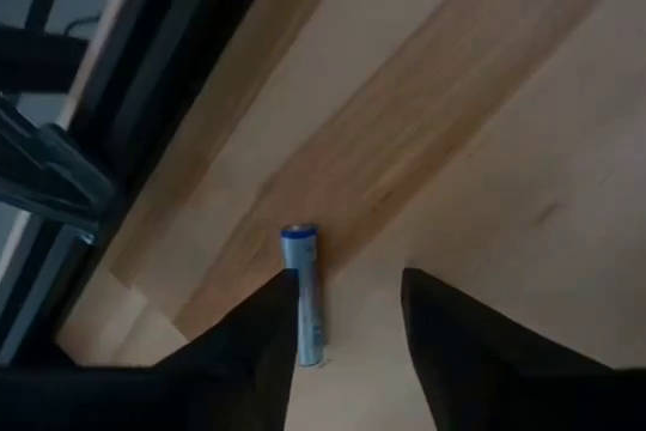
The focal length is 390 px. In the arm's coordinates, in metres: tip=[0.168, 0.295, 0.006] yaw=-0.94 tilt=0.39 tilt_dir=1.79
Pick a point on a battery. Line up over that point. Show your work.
Battery: at (299, 234)
Where the gripper would land: (350, 282)
Offset right in the picture ~ -0.014 m
Offset up in the picture ~ 0.014 m
Picture right, in the arm's axes = (cos(yaw), sin(yaw)) = (cos(-0.94), sin(-0.94)) = (0.590, -0.808)
Picture up, in the arm's axes = (-sin(yaw), cos(yaw)) = (0.808, 0.590)
Move = offset right * picture right + offset up * picture up = -0.014 * (0.590, -0.808) + 0.014 * (0.808, 0.590) = (0.003, 0.020) m
New position = tip + move = (0.168, 0.295) + (0.003, 0.020) = (0.171, 0.315) m
Distance to move = sqrt(0.003**2 + 0.020**2) = 0.02022 m
Lined up already (within 0.02 m)? 0.02022 >= 0.02, so no
